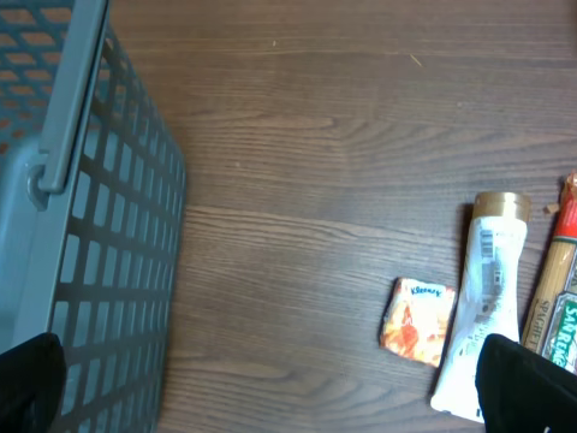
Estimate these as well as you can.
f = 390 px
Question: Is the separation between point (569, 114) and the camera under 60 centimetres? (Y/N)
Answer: Y

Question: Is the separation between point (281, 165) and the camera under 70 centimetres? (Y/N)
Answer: Y

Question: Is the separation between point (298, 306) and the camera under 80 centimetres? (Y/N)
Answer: Y

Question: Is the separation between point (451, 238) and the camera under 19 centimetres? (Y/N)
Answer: N

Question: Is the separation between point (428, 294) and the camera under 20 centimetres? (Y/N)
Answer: N

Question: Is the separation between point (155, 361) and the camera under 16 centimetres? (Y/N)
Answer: N

